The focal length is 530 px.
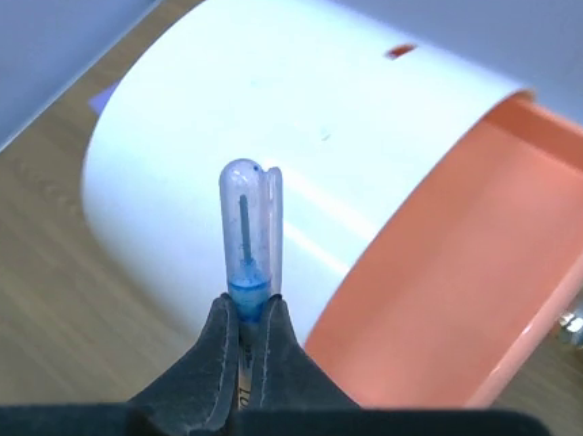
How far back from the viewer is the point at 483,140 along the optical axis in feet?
1.011

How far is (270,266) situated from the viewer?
0.137m

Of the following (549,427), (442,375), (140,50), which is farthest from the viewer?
(140,50)

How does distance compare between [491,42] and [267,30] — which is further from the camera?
[491,42]

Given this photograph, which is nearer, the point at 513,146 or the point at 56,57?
the point at 513,146

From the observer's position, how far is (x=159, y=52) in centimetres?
28.1

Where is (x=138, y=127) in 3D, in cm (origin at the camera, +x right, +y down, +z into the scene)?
(-7.8, -4.6, 27.1)

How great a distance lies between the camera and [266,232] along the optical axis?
0.133 m

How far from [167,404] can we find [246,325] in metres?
0.051

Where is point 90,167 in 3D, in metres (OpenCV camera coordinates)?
(-0.111, -0.028, 0.291)

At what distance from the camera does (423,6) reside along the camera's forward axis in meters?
0.526

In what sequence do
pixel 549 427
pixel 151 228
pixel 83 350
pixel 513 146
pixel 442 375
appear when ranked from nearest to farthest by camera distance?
pixel 442 375
pixel 151 228
pixel 513 146
pixel 549 427
pixel 83 350

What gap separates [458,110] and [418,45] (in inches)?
2.32

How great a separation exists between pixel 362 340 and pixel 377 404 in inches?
1.24

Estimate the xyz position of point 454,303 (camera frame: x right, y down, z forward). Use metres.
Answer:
(0.080, 0.043, 0.263)

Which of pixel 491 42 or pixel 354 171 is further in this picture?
pixel 491 42

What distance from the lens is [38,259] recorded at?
52.8 centimetres

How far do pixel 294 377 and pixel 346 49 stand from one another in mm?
208

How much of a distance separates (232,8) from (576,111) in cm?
36.2

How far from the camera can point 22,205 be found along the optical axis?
1.844 ft

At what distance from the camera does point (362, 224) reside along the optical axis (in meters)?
0.215

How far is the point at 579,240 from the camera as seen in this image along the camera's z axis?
269mm

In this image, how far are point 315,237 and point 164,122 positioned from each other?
0.102 meters
